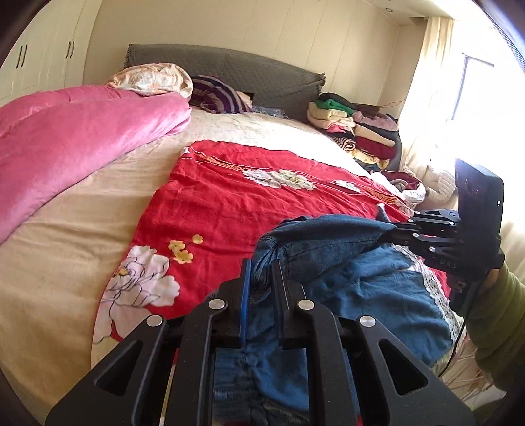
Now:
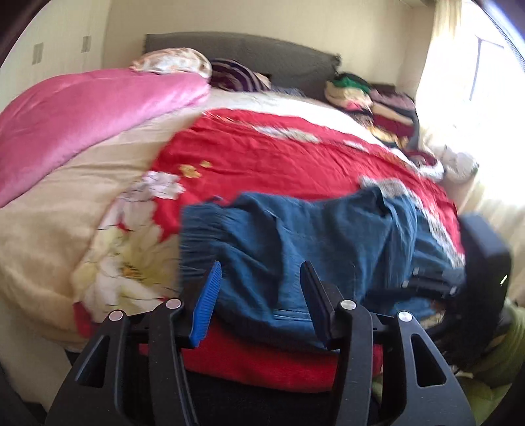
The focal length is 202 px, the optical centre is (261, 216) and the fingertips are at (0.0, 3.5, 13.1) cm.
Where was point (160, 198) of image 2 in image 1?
[154, 306]
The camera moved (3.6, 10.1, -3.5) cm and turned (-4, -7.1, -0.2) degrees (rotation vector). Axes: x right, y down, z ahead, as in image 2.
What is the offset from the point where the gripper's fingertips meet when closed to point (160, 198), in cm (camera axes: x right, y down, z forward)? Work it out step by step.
Match in image 1: (154, 306)
Lens distortion: too large to triangulate
Estimated depth ≈ 22.4 cm
Right of the camera ≈ -12.3 cm
Down from the camera ≈ -2.2 cm
From the fingertips = (right, down, depth) − fingertips = (-12.3, -2.2, 22.4) − (0.0, 3.5, 13.1) = (-12.3, -5.7, 9.3) cm
Between the fingers? no
